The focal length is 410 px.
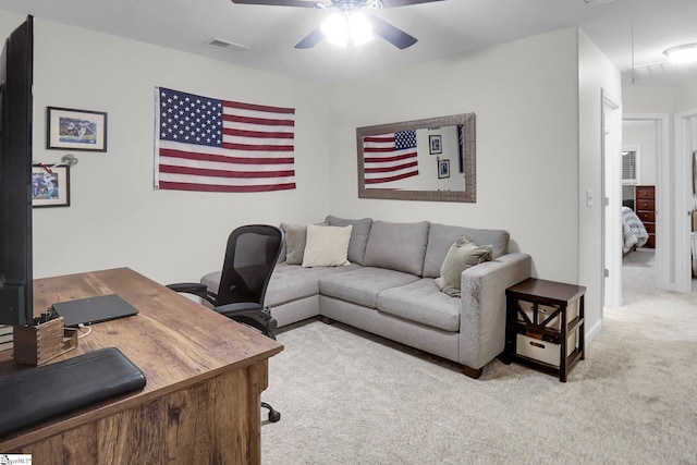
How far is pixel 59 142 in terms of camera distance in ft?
9.84

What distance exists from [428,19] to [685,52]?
2447 mm

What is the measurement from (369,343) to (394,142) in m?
2.09

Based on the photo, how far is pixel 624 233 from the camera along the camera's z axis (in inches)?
265

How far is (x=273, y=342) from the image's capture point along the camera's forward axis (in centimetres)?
128

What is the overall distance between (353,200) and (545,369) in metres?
2.67

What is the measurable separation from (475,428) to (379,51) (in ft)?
10.1

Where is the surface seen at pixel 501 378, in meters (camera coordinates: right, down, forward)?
(1.01, 0.96, 2.72)

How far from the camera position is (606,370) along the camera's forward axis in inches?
111

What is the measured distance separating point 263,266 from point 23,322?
1422 mm

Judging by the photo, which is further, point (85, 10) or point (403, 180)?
point (403, 180)

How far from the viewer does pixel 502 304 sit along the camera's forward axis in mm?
2885

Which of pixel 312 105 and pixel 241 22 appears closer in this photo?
pixel 241 22

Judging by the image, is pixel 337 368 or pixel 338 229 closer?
pixel 337 368

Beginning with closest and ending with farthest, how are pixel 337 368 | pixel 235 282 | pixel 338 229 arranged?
pixel 235 282, pixel 337 368, pixel 338 229

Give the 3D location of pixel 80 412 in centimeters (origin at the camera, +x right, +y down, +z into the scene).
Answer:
(-57, 38, 88)

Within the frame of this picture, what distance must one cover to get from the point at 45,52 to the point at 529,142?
12.0 ft

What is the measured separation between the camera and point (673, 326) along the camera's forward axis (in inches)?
144

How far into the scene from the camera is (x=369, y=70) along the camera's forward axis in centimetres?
427

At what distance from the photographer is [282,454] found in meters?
1.97

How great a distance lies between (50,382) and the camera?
95 cm

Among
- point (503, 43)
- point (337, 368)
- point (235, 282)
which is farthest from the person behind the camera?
point (503, 43)

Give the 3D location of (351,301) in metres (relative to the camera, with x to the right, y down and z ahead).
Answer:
(0.02, 0.57, 3.46)
